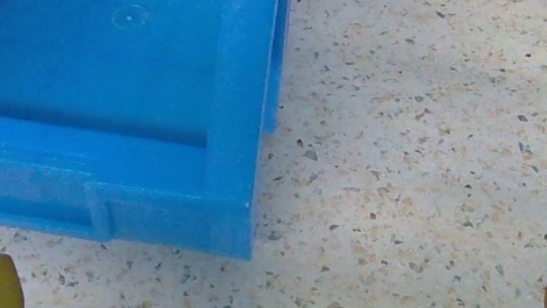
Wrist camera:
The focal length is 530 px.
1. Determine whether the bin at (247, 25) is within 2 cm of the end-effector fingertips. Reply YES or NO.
NO.
